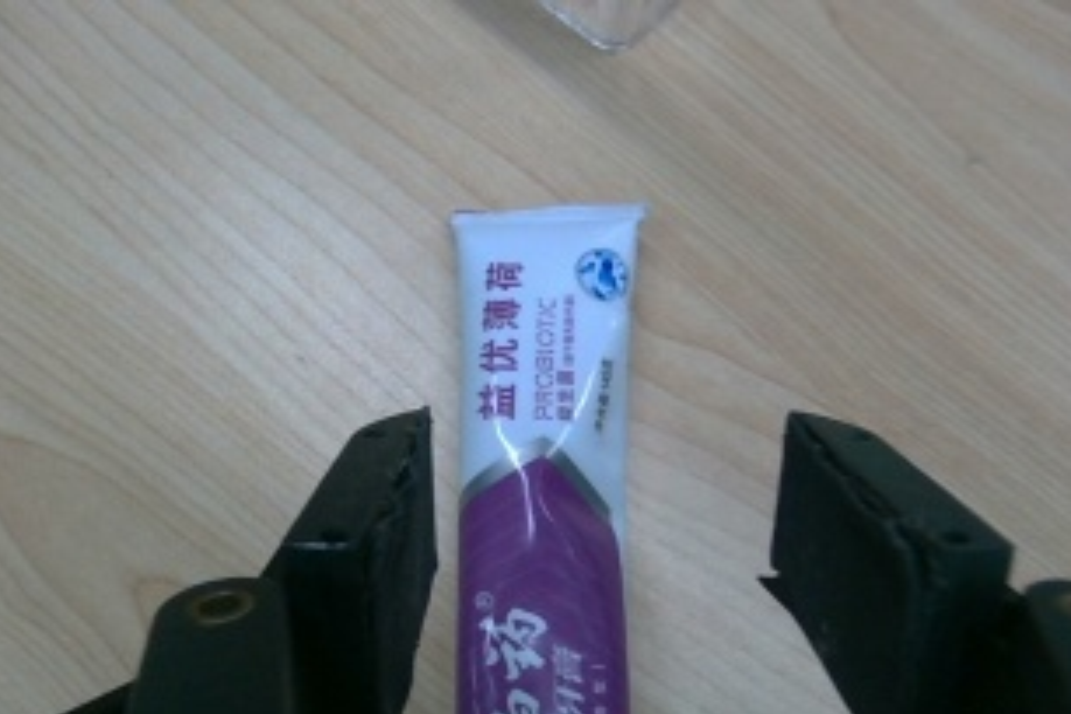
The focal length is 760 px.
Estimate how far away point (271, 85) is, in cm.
19.7
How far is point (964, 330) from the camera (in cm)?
18.8
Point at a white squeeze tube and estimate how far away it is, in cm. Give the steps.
Position in the image: (551, 253)
Edges: (460, 523), (621, 523)
Size in pixels = 621 − 460 = 161 px
Actual size ≈ 3.4 cm
Depth = focal length × actual size ÷ size in pixels = 760 × 3.4 ÷ 161 = 16.0 cm
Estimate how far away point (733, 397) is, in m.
0.18
